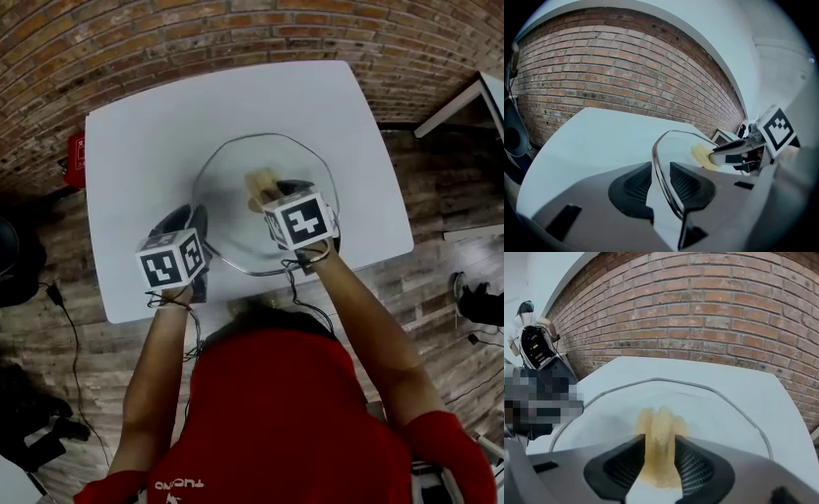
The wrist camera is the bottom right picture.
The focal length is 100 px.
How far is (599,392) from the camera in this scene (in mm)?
313

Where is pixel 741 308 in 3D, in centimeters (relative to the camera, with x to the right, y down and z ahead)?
(34.5, -30.5, 33.9)

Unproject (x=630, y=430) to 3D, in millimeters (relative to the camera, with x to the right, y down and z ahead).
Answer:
(-65, 111, 195)

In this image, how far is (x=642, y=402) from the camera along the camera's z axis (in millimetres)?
265

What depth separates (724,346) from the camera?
0.46 m

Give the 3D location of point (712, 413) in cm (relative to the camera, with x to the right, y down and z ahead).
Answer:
(11.7, 8.0, 21.3)

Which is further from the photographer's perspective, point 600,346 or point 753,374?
point 600,346

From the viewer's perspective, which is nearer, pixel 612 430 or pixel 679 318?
pixel 612 430

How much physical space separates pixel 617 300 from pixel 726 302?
24.04 inches

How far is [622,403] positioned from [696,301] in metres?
0.51

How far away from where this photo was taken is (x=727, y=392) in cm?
26.6

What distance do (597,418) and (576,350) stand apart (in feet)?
4.25

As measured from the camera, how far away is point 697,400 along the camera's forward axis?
0.833ft

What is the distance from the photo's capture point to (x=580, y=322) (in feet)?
2.52

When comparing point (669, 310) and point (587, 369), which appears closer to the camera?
point (669, 310)

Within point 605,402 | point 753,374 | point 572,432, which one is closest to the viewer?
point 572,432

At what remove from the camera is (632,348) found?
2.279 feet

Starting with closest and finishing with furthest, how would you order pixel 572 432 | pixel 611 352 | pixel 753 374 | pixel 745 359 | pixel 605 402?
pixel 572 432 < pixel 605 402 < pixel 753 374 < pixel 745 359 < pixel 611 352

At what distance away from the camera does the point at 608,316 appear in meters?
0.62

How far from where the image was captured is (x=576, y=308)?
695mm

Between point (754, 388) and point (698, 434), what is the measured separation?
0.25 m

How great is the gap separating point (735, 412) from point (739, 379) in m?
0.16

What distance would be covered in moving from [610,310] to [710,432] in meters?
0.83
